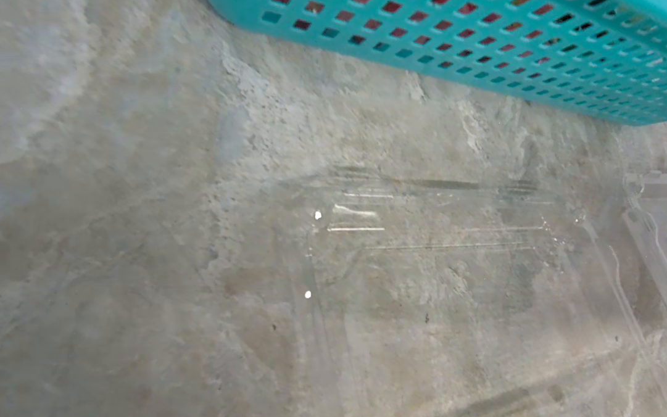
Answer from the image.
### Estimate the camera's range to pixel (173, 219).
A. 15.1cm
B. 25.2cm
A

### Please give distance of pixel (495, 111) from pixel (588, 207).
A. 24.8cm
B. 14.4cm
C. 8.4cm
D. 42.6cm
C

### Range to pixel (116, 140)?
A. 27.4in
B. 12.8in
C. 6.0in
C

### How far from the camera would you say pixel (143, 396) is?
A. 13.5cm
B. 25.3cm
A

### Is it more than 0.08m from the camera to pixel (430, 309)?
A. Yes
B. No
A

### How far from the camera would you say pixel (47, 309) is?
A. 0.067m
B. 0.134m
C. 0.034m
B

